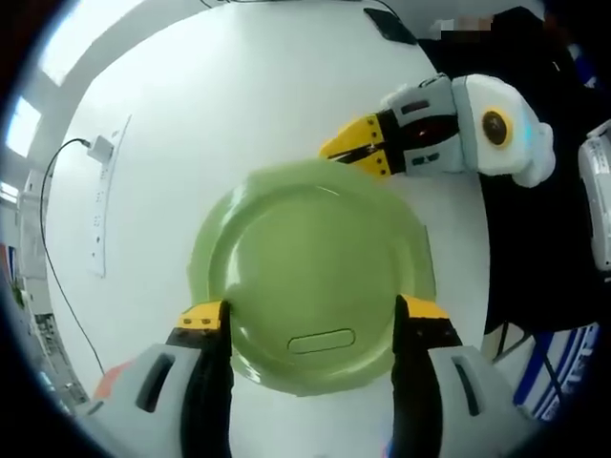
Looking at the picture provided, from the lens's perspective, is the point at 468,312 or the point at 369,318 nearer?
the point at 369,318

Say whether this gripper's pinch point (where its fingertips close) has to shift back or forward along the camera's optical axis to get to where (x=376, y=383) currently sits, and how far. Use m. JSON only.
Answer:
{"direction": "forward", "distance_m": 0.047}

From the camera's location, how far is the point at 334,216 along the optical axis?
123mm

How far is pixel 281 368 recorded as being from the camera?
0.365ft

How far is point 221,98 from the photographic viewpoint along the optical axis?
21.9 centimetres

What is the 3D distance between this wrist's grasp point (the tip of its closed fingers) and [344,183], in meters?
0.078

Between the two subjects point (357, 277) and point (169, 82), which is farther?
point (169, 82)

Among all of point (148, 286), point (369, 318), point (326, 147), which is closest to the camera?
point (369, 318)

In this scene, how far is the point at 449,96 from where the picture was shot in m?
0.109

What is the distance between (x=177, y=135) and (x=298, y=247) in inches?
9.39

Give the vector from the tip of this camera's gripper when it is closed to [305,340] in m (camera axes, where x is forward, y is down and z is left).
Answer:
(-0.009, 0.026, 0.002)

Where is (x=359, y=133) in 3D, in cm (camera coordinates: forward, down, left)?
(13.4, -6.5, -3.4)

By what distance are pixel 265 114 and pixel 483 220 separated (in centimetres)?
31.4

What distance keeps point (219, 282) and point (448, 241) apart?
23.2cm

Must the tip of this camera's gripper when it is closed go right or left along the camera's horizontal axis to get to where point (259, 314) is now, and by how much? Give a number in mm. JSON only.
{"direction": "left", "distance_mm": 32}

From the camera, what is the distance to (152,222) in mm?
194

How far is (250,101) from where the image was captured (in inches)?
8.56

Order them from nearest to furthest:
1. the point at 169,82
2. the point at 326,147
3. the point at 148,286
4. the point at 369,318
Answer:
the point at 369,318
the point at 326,147
the point at 148,286
the point at 169,82

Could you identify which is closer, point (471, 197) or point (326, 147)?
point (326, 147)

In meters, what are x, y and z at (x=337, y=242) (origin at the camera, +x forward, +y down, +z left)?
(0.122, 0.013, -0.015)

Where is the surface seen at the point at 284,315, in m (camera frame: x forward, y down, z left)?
(0.117, 0.059, 0.018)

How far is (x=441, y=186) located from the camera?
20.4cm

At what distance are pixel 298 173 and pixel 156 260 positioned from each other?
0.207 metres

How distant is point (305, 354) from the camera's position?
0.114m

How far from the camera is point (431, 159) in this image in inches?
5.34

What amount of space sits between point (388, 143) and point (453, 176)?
0.140 metres

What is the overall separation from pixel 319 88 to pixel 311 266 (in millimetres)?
225
